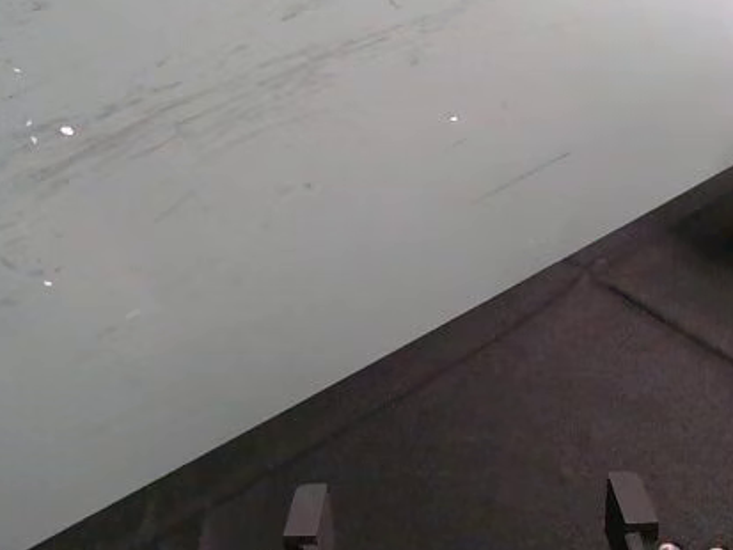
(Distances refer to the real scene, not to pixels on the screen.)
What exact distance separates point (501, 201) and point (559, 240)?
8.8cm

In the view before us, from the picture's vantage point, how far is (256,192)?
668mm

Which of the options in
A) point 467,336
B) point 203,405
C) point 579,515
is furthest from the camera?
point 203,405

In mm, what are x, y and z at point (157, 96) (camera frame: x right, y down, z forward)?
(-181, -156, 619)

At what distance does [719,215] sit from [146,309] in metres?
0.51

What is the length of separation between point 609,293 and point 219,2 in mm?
415

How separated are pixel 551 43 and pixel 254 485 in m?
0.50

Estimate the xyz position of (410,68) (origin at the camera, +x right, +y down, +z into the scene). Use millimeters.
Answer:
(42, -196, 652)

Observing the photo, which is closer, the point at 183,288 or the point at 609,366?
the point at 609,366

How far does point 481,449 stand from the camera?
340mm

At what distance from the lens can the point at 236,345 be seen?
72.0 centimetres

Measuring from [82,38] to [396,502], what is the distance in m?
0.47

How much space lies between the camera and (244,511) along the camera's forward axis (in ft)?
1.24

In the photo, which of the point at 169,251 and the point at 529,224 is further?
the point at 529,224

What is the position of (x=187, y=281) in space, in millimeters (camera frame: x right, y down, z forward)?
(-168, 5, 686)

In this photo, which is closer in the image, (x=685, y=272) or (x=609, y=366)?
(x=609, y=366)

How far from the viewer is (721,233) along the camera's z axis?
40.1cm

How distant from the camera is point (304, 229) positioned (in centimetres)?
69.0

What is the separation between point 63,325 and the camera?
0.68m

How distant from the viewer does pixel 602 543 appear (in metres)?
0.27

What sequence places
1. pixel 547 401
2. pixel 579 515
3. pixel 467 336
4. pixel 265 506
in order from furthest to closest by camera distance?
pixel 467 336, pixel 265 506, pixel 547 401, pixel 579 515

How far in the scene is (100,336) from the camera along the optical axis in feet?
2.26

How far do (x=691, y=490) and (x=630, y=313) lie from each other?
12.7 cm
